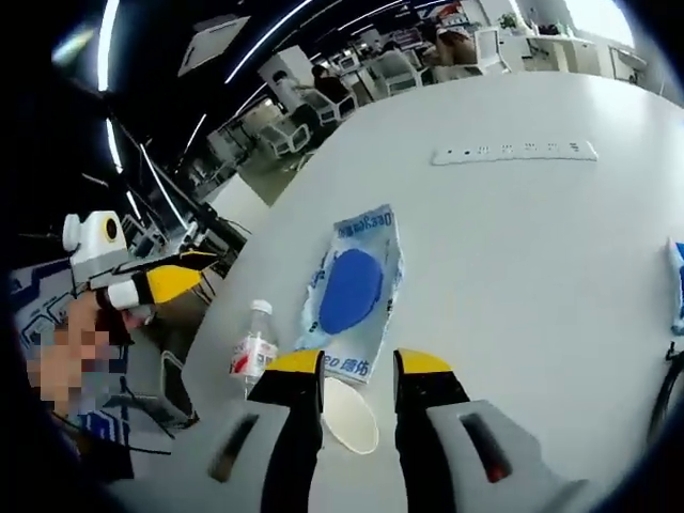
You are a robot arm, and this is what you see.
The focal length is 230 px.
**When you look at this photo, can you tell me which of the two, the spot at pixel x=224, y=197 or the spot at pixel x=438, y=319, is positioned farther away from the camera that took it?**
the spot at pixel x=224, y=197

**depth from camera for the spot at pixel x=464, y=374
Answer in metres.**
0.149 m

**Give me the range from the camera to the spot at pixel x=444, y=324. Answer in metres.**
0.187 m

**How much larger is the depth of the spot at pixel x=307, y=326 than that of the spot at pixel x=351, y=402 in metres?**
0.095 m

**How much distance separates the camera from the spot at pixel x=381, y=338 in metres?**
0.198 m

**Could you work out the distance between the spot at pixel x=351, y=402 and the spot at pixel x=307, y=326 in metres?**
0.116 m

